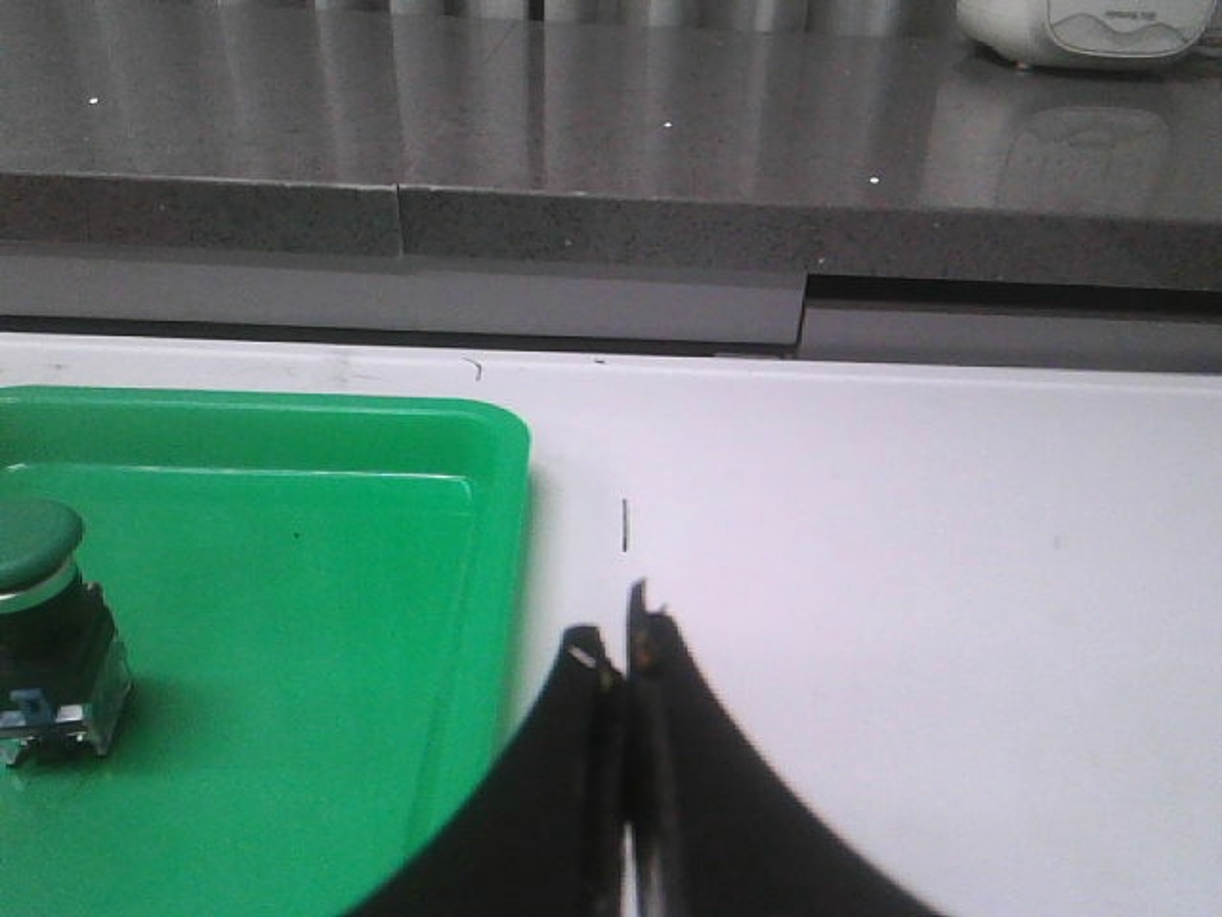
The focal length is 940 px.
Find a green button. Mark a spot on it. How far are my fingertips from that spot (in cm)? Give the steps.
Where the fingertips would meet: at (629, 694), depth ~ 11.7 cm
Green button: at (42, 619), depth ~ 26.1 cm
Forward = object depth - fingertip depth = 26.1 - 11.7 = 14.4 cm
Right of the fingertips ~ -15.8 cm
Down from the fingertips ~ 1.9 cm
Straight-line distance = sqrt(forward**2 + right**2 + down**2) = sqrt(14.4**2 + (-15.8)**2 + 1.9**2) = 21.5 cm
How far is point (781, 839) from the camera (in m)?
0.069
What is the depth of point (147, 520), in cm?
39.0
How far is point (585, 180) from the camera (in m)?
0.517
